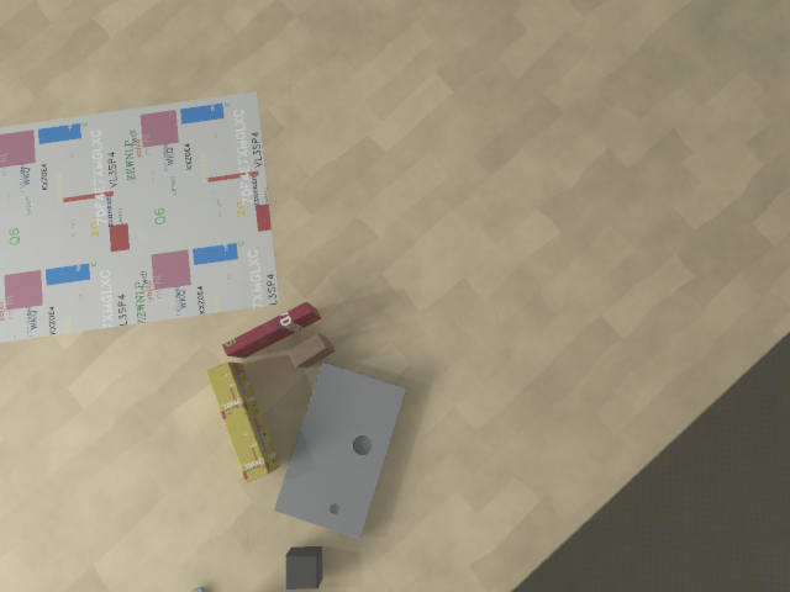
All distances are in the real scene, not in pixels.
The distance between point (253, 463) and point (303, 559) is 3.5 inches.
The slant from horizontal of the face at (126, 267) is 0°.
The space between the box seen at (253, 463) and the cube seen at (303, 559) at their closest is 2.6 inches.
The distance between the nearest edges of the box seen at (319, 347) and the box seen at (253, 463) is 2.0 inches.
